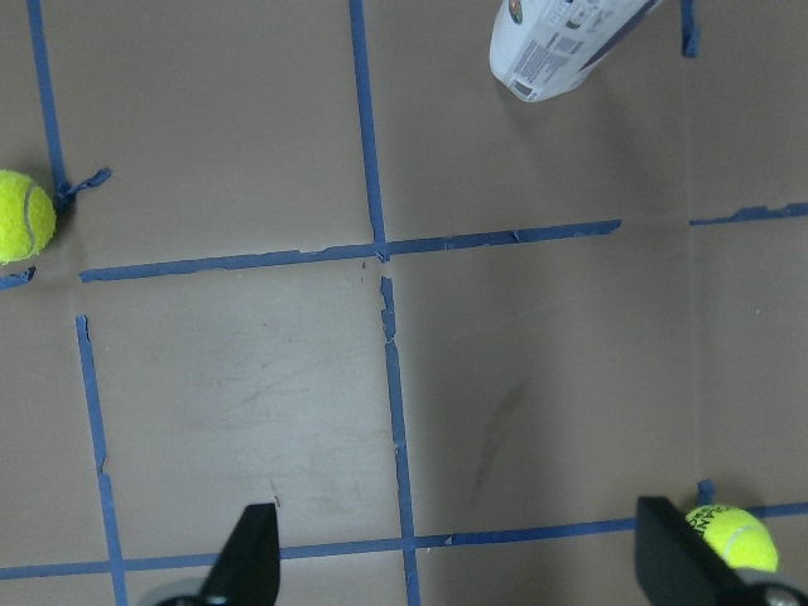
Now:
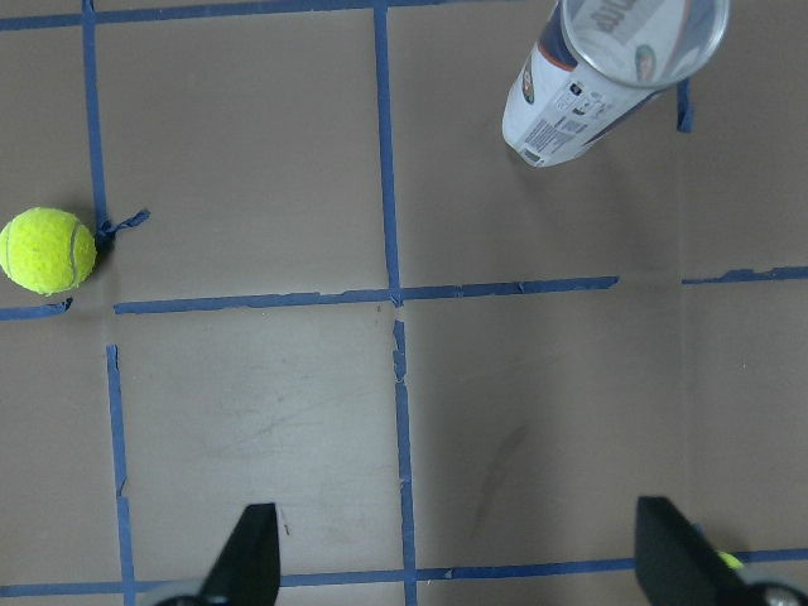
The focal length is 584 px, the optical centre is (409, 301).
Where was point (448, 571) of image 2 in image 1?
[448, 537]
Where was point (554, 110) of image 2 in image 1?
[545, 26]
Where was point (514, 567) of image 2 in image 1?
[517, 531]
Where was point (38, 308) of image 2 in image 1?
[1, 279]
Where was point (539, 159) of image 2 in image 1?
[531, 92]
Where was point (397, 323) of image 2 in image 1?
[383, 280]
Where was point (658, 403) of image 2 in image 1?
[666, 354]
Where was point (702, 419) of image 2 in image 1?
[713, 370]
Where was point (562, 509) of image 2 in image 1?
[566, 469]
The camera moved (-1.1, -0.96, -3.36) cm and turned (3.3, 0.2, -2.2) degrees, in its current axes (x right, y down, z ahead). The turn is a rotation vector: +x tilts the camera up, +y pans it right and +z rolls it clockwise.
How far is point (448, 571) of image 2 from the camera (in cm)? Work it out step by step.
In image 1: (448, 537)
Lens distortion: small
Without the rotation = (448, 537) rotated by (-3.3, -0.2, 2.2) degrees = (437, 578)
Shift in x = 437 - 448 = -11 px
Pixels from centre = 437 - 409 = 28 px
Depth = (focal length * move right - pixels from centre * move ahead) / shift = (584 * (-1.1) - 28 * (-3.36)) / (-11) = (-642.4 - (-94.08)) / (-11) = -548.32 / (-11) = 49.8 cm
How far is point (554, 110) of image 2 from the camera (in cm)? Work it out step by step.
In image 1: (545, 26)
Lens distortion: small
Without the rotation = (545, 26) rotated by (-3.3, -0.2, 2.2) degrees = (549, 71)
Shift in y = 71 - 110 = -39 px
Pixels from centre = 71 - 301 = -230 px
Depth = (focal length * move down - pixels from centre * move ahead) / shift = (584 * (-0.96) - (-230) * (-3.36)) / (-39) = (-560.64 - 772.8) / (-39) = -1333.44 / (-39) = 34.2 cm
